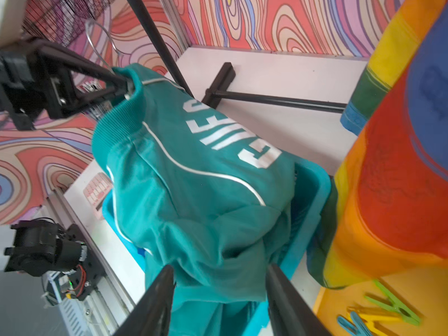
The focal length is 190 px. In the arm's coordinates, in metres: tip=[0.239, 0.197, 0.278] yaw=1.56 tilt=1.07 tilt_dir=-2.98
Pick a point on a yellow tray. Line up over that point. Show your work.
Yellow tray: at (424, 291)
Where the gripper would land: (268, 293)
Error right in the image ≈ 0.204 m
Error up in the image ≈ 0.002 m
Image right, in the arm's axes = (cos(yaw), sin(yaw)) = (cos(1.56), sin(1.56)) = (0.011, 1.000)
Image up, in the arm's axes = (-sin(yaw), cos(yaw)) = (-1.000, 0.011)
Move = error right · image right + error up · image up = 0.204 · (0.011, 1.000) + 0.002 · (-1.000, 0.011) = (0.000, 0.204) m
Goal = tip + move = (0.239, 0.197) + (0.000, 0.204) = (0.239, 0.401) m
Length of the move = √(0.000² + 0.204²) = 0.204 m
Lined up already (within 0.02 m)? 0.204 ≥ 0.02, so no
